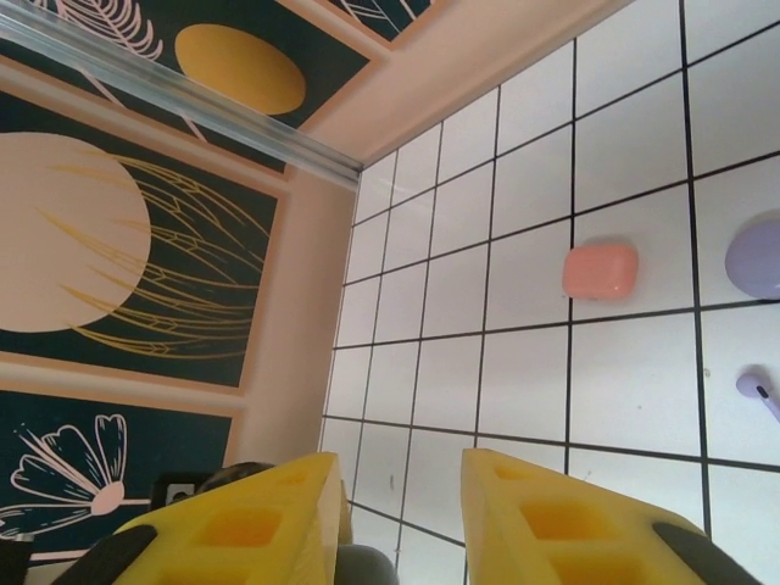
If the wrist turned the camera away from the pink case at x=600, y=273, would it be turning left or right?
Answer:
left
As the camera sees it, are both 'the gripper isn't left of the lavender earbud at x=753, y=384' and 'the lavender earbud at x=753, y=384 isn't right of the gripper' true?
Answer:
no
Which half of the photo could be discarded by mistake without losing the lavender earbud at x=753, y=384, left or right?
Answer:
left
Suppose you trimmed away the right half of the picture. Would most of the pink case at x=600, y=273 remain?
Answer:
no
